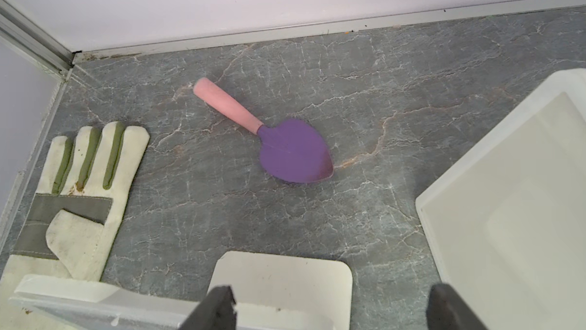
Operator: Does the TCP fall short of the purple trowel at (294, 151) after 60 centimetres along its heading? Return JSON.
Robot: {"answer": false}
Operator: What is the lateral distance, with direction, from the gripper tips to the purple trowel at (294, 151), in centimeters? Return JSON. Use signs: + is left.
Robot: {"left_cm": 3.3}
